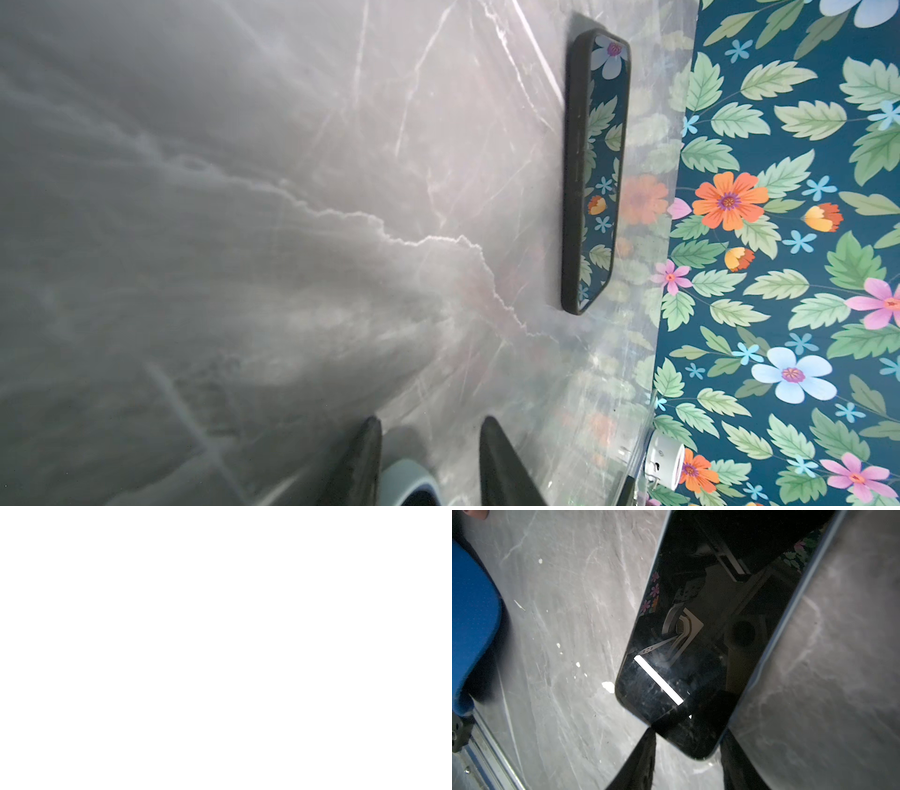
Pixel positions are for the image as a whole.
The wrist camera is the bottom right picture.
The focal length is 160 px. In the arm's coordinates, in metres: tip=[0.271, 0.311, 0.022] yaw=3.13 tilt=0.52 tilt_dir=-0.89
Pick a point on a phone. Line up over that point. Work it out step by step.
Phone: pixel (706, 631)
Going straight down, the gripper lands at: (684, 735)
Error right in the image ~ 0.014 m
Error up in the image ~ 0.058 m
Image right, in the arm's axes = (cos(yaw), sin(yaw)) = (cos(3.13), sin(3.13)) = (-1.000, 0.012)
Image up, in the arm's axes = (-sin(yaw), cos(yaw)) = (-0.012, -1.000)
Move = error right * image right + error up * image up = 0.014 * (-1.000, 0.012) + 0.058 * (-0.012, -1.000) = (-0.015, -0.058) m
New position = tip + move = (0.271, 0.311) + (-0.015, -0.058) = (0.256, 0.253) m
Length of the move = sqrt((-0.015)**2 + (-0.058)**2) = 0.060 m
Lined up already (within 0.02 m)? 0.060 >= 0.02, so no
